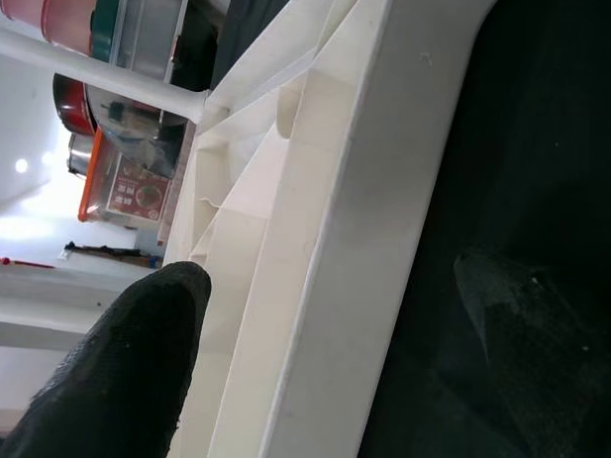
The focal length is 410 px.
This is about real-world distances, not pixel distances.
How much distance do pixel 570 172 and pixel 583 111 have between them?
1.6cm

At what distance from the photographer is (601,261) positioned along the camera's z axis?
0.292 feet

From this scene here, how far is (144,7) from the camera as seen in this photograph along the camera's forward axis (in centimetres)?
93.8

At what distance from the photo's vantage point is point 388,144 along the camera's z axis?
135mm

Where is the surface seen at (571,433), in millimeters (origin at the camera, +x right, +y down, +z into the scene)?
(40, 31, 61)

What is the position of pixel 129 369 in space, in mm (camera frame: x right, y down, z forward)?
(-28, 22, 64)

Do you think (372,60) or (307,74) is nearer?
(372,60)

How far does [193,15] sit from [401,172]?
3.291ft

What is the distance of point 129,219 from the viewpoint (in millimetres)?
1277

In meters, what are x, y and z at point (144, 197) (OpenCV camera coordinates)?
(-0.495, -0.096, 1.258)

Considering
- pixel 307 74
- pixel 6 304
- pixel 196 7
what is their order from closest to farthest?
pixel 307 74 → pixel 6 304 → pixel 196 7

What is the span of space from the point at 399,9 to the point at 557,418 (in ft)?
0.382

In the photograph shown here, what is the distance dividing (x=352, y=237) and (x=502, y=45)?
8.1cm

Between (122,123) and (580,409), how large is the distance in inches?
53.13

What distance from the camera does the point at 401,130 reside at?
0.446ft

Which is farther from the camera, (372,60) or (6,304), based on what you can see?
(6,304)

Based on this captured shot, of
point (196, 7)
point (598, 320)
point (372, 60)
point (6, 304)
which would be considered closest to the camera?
point (598, 320)

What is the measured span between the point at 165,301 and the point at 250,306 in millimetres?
106

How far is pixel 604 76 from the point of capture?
3.90 inches

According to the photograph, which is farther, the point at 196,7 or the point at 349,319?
the point at 196,7

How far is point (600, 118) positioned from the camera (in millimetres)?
98

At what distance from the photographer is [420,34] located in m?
0.131

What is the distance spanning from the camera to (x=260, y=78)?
0.378m
